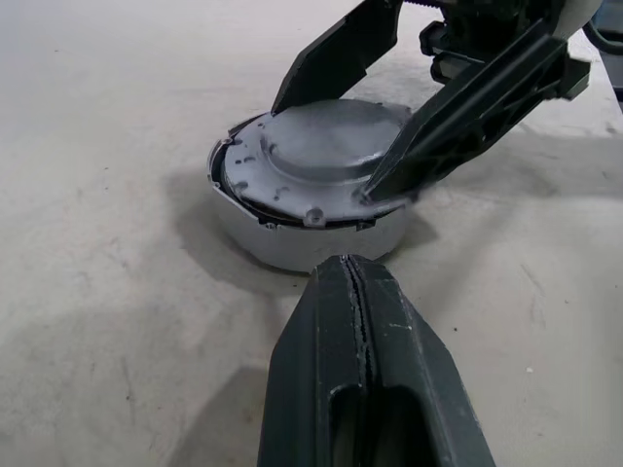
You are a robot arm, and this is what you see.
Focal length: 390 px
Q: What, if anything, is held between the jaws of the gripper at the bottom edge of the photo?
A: Nothing is visibly held between those jaws, which appear to be closed together.
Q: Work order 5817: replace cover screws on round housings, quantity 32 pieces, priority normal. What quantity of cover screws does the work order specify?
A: The work order specifies 32 pieces.
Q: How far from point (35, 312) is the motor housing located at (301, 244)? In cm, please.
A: 10.8 centimeters
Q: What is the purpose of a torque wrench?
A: A torque wrench is used to tighten a fastener to a specified torque.
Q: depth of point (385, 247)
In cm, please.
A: 15.1 centimeters
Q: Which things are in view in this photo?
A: The photo shows two dark robotic grippers, a round grey metallic housing with a cover, and a pale work surface.
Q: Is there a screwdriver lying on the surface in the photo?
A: No, there is no screwdriver lying on the surface.
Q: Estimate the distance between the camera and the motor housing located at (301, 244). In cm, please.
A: 13.9 centimeters
